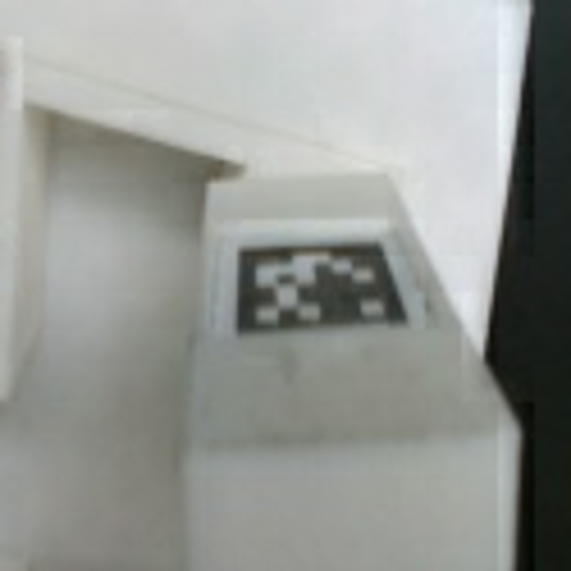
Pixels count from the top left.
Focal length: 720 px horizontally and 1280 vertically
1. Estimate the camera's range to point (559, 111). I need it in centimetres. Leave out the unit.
16.8
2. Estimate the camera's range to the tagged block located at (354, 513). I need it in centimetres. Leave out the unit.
6.9
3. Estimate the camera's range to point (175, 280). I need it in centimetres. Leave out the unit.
16.5
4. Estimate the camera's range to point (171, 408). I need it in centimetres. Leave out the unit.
17.0
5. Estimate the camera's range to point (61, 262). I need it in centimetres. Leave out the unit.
16.3
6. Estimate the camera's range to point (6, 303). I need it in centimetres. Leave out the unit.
13.7
